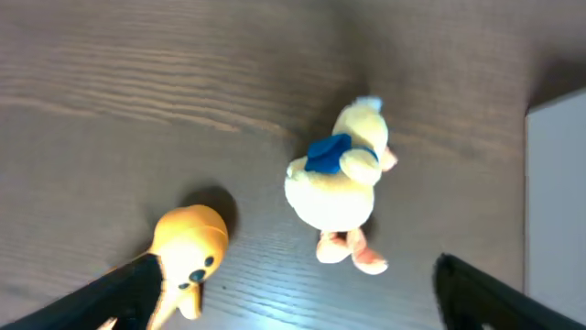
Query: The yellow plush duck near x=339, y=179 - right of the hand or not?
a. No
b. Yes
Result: b.
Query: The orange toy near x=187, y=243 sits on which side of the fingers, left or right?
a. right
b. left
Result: b.
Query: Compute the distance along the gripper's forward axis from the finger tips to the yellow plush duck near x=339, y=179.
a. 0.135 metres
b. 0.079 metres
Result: a.
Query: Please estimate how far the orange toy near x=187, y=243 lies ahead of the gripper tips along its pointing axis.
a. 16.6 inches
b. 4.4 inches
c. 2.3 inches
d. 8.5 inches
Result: b.
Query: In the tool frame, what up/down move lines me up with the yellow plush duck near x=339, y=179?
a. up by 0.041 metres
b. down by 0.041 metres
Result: b.
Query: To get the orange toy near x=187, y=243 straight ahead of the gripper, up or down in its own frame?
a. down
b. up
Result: a.
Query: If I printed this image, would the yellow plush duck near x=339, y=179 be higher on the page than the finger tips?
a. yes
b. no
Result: a.
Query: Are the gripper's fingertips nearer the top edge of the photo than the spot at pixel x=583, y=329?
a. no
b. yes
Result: b.
